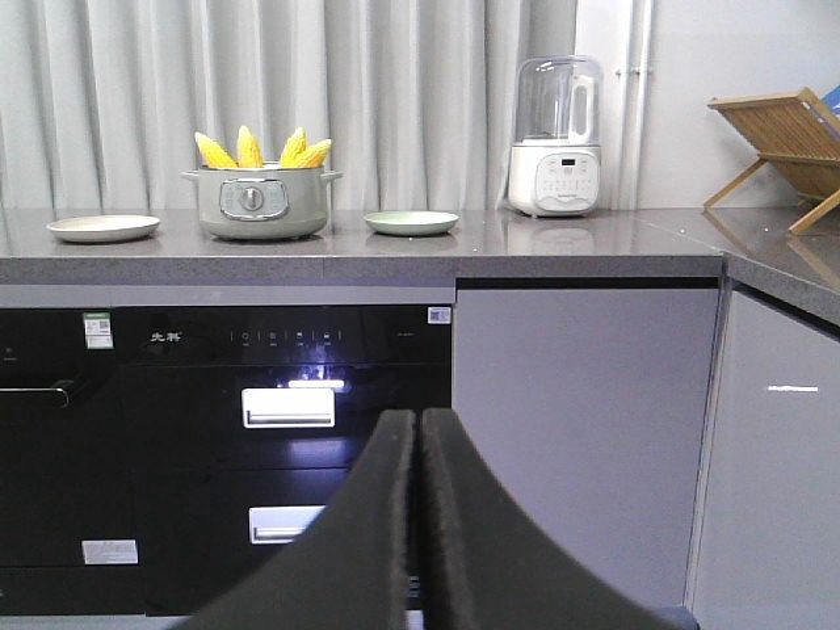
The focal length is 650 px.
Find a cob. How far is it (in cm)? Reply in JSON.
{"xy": [217, 158], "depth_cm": 127.7}
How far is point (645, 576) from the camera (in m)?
1.305
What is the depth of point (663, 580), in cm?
130.9
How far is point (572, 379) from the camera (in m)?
1.189
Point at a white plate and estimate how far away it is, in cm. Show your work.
Pixel: (377, 219)
Edges: (368, 223), (454, 223)
Size in pixels = 454 - 368 = 86 px
True size ≈ 17.6 cm
Depth = focal length × true size / size in pixels = 650 × 17.6 / 86 = 133.0 cm
